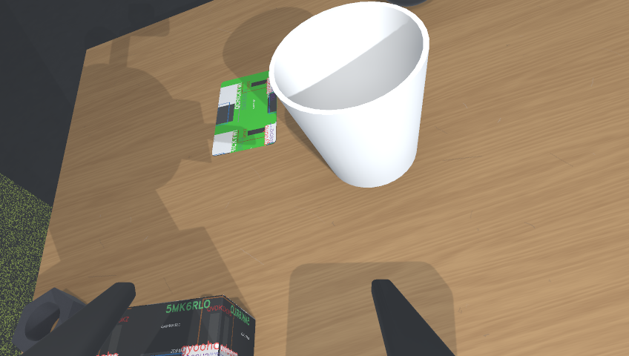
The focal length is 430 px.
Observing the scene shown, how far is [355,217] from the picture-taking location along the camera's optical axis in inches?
10.87

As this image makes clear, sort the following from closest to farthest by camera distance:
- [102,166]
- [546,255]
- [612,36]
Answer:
[546,255], [612,36], [102,166]

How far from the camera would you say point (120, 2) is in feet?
7.106

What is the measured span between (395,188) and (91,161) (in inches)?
10.62

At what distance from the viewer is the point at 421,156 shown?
0.945 ft

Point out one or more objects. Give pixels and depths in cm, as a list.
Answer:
- card (245,114): 35.8 cm
- nut (43,317): 28.6 cm
- cup (355,75): 29.0 cm

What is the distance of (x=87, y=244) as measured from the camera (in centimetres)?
32.6

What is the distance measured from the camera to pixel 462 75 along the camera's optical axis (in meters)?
0.318

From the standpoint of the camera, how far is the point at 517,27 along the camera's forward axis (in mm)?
330

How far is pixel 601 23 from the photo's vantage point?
310 mm

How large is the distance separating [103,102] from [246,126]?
0.572ft

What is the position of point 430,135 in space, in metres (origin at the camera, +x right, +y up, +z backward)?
(0.080, 0.029, -0.296)

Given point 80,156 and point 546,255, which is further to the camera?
point 80,156

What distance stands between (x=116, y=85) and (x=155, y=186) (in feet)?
0.526

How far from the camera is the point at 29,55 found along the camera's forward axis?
211.6cm

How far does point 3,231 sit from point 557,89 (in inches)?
27.17

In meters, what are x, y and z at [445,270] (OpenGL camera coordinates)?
(0.073, -0.052, -0.241)

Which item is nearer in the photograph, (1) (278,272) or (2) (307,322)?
(2) (307,322)
